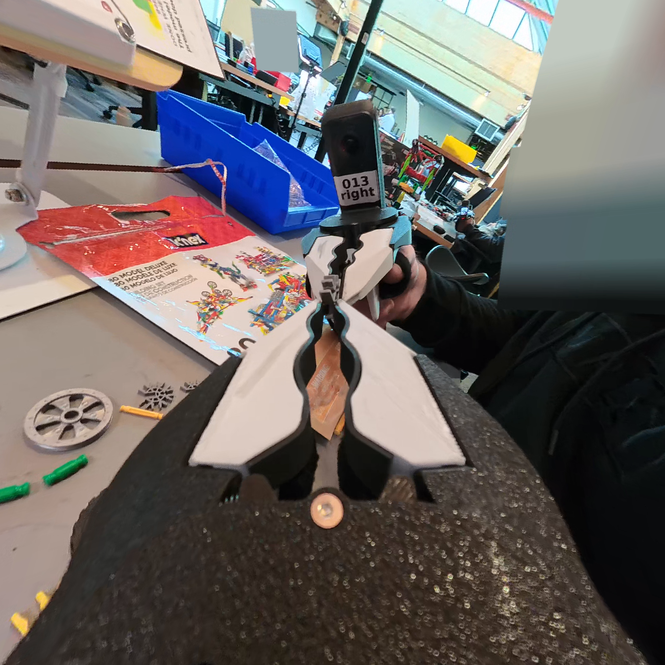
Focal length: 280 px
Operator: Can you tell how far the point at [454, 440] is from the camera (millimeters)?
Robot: 68 mm
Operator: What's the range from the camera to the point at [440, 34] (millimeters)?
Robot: 4738 mm
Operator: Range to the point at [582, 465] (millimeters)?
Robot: 206 mm
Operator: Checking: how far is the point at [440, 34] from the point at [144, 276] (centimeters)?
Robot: 701.3 cm
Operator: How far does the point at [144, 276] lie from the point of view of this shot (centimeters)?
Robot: 26.8 cm
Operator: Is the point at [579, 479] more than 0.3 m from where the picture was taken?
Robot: Nope
